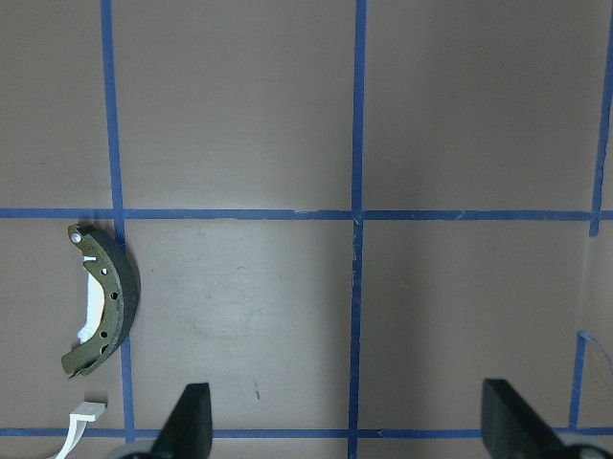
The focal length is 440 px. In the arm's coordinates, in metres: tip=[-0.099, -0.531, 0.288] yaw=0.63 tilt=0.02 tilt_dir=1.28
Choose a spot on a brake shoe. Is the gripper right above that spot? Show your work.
Brake shoe: pixel (105, 305)
Going straight down, the gripper lands at: (318, 259)
Offset right in the picture ≈ -0.212 m
Offset up in the picture ≈ -0.038 m
Picture right, in the arm's axes = (cos(yaw), sin(yaw)) = (cos(0.63), sin(0.63)) = (0.808, 0.589)
Picture up, in the arm's axes = (-sin(yaw), cos(yaw)) = (-0.589, 0.808)
Move = offset right × picture right + offset up × picture up = -0.212 × (0.808, 0.589) + (-0.038) × (-0.589, 0.808) = (-0.149, -0.156) m
Goal = tip + move = (-0.099, -0.531) + (-0.149, -0.156) = (-0.248, -0.687) m
Distance to move = √((-0.149)² + (-0.156)²) = 0.216 m
Lined up (within 0.02 m)? 0.216 ≥ 0.02, so no
